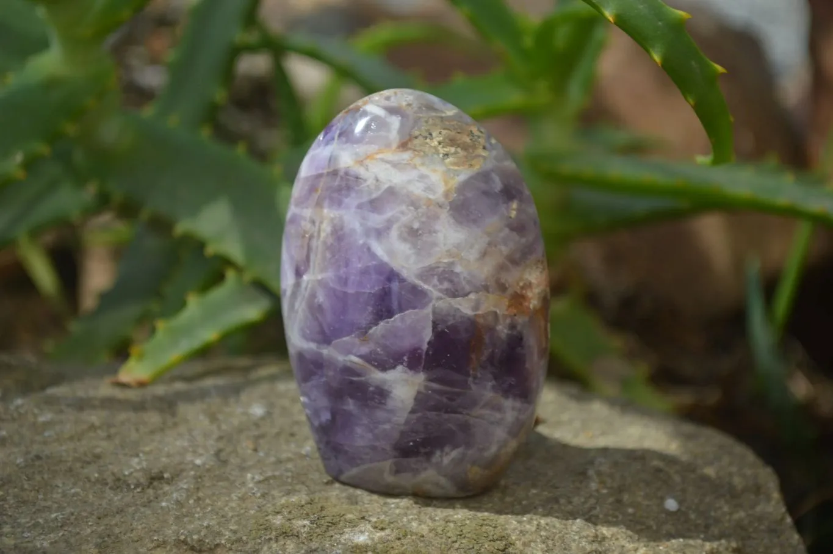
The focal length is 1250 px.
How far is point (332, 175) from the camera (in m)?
0.31
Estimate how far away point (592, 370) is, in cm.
46.3
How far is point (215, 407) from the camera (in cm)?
36.4
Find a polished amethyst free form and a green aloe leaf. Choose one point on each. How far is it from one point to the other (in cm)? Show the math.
Polished amethyst free form: pixel (415, 299), depth ≈ 29.8 cm
Green aloe leaf: pixel (195, 188), depth ≈ 39.9 cm
Offset across the image ≈ 7.8 cm
Depth offset = 39.9 − 29.8 = 10.1 cm
Straight-line distance = √(offset across the image² + depth offset²) = √(7.8² + 10.1²) = 12.8 cm
